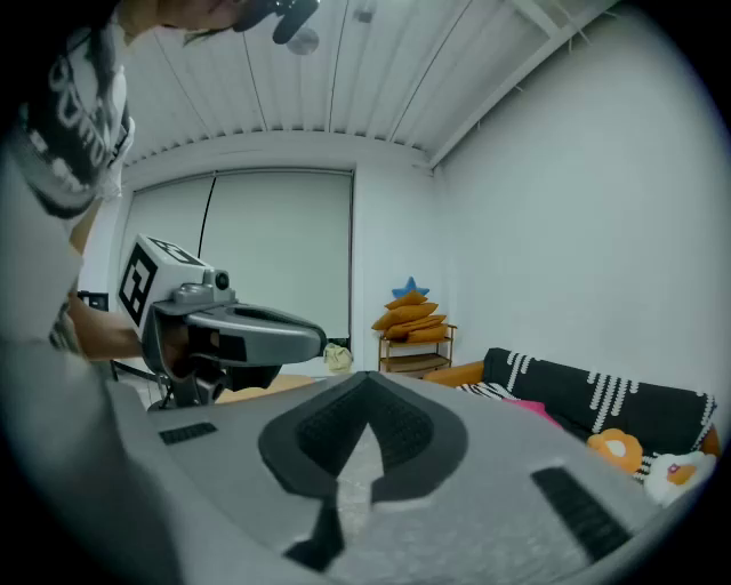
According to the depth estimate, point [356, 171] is 5.7 feet from the camera.
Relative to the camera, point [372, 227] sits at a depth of 5.8 feet.
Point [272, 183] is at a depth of 5.5 feet.
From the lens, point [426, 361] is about 5.1 feet away.
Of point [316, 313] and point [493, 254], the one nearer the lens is point [493, 254].
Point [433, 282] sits 6.1 feet from the camera.
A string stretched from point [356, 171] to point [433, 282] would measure 5.0 feet.
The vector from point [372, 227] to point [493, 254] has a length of 3.9 feet.
